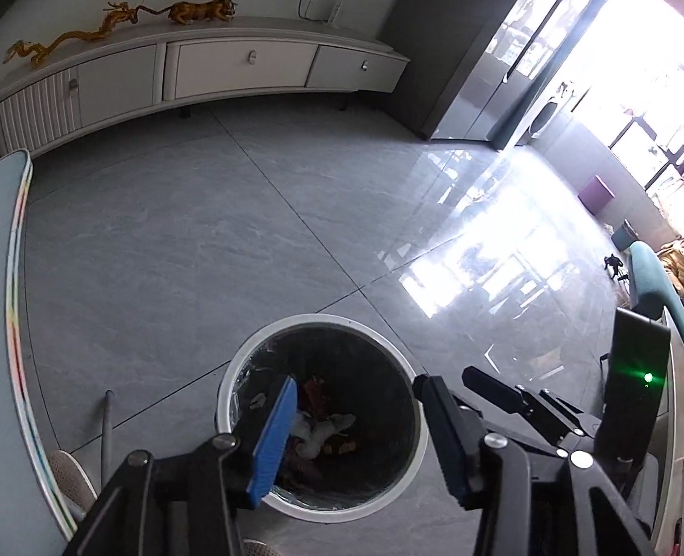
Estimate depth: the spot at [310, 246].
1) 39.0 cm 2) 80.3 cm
2
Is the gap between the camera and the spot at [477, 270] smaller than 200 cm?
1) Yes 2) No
1
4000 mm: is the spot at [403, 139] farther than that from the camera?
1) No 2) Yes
1
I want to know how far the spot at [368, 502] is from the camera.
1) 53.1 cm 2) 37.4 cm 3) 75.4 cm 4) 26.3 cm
4
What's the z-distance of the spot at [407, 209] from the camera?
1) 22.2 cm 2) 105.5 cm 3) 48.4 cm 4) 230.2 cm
2
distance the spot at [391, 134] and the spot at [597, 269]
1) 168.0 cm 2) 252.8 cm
1
